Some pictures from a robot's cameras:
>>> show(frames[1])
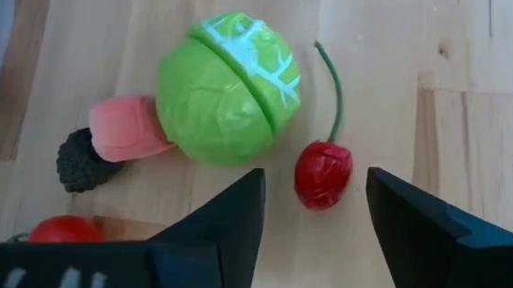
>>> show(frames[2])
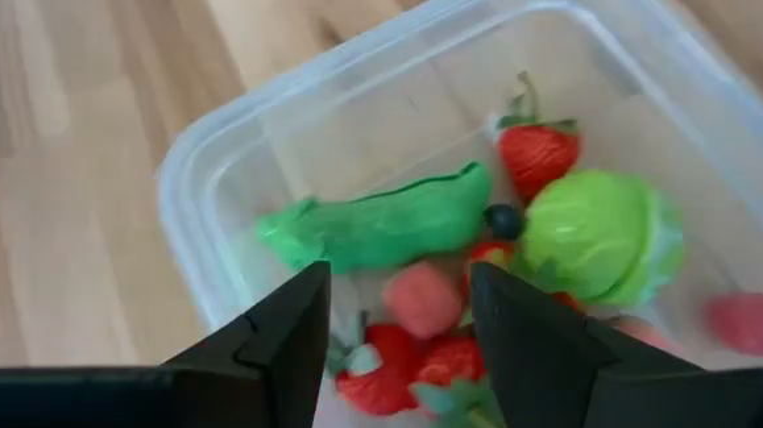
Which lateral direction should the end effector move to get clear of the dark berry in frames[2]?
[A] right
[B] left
[B]
